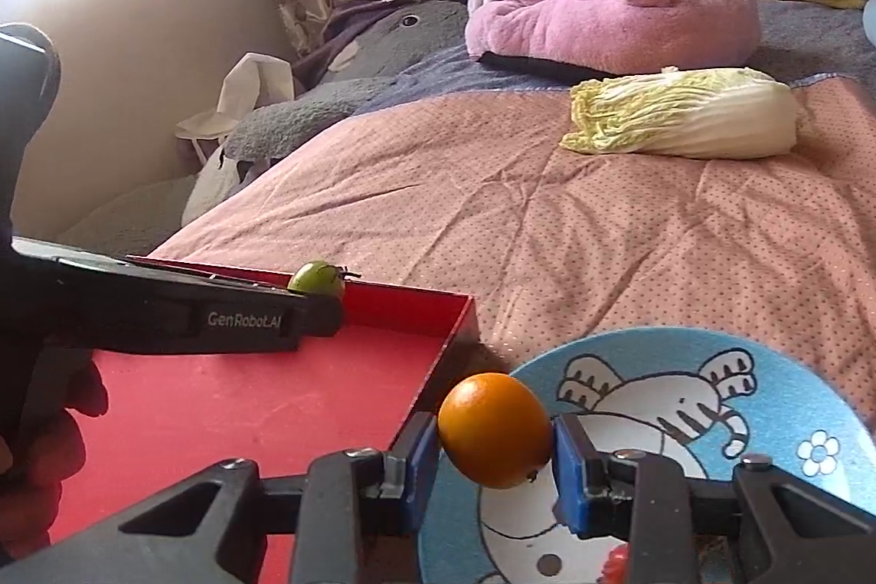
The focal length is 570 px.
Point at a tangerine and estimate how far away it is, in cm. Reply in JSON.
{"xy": [495, 430], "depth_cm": 13.1}
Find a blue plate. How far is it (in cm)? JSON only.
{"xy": [694, 395], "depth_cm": 27.4}
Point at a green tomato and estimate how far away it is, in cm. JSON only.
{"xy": [315, 278], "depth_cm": 23.6}
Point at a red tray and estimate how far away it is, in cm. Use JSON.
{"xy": [350, 388], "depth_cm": 31.6}
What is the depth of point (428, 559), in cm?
20.9
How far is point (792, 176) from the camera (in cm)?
39.3
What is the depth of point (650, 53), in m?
0.521
